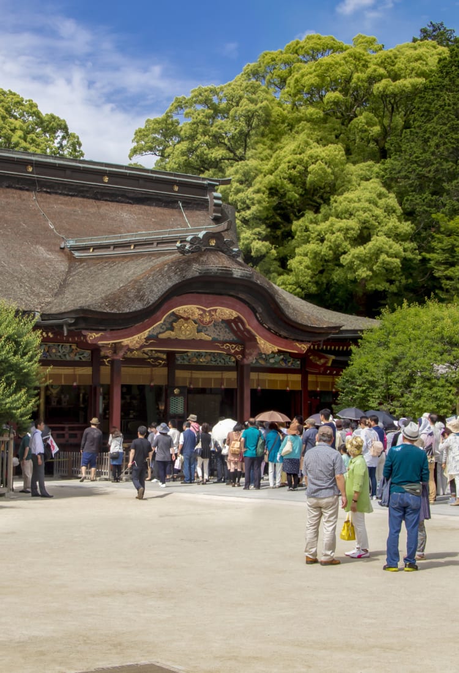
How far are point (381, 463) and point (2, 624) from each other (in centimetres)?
1234

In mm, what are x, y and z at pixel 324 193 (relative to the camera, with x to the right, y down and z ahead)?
(4074, -6183, 39375)

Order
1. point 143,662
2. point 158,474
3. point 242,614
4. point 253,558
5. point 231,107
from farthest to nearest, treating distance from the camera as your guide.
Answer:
point 231,107 → point 158,474 → point 253,558 → point 242,614 → point 143,662

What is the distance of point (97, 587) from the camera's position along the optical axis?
30.8 feet

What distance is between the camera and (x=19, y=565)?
10.6 meters

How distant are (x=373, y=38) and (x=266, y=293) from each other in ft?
70.0

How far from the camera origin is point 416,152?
3716cm

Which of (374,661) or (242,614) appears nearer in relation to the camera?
(374,661)

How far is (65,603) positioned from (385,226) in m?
30.0

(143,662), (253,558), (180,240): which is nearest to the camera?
(143,662)

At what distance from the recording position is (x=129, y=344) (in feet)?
82.0

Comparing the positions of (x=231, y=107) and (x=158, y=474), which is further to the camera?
(x=231, y=107)

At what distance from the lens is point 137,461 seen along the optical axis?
1864 centimetres

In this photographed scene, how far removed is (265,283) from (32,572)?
17.1 meters

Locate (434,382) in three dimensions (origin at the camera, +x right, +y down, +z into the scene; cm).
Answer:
(567, 128, 2533)

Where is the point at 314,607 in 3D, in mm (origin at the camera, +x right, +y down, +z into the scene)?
(797, 2528, 8531)

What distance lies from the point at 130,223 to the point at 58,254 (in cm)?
388

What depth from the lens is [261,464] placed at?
21562 mm

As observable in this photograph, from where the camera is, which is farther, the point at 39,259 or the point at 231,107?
the point at 231,107

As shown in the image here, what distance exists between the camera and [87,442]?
76.3ft

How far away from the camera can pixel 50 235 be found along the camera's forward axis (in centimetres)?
2967

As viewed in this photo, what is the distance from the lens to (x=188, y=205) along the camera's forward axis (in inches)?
1358

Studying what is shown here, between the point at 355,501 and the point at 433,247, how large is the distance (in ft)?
86.2
